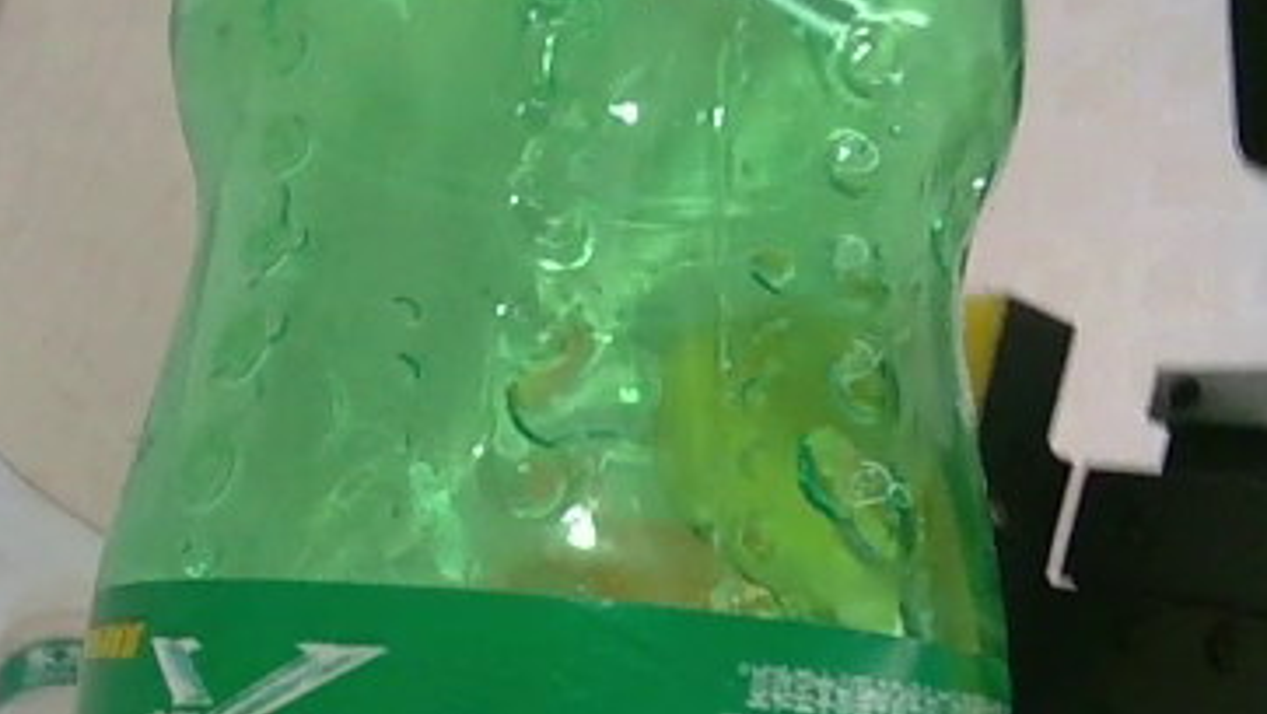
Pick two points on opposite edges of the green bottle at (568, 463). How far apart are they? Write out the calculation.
Actual span ≈ 5.0 cm
Opposite edges: (138, 456), (977, 471)
Span in pixels = √((977 − 138)² + (471 − 456)²) = 839 px
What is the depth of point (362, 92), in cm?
7.9
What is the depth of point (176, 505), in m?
0.077
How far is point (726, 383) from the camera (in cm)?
7.2
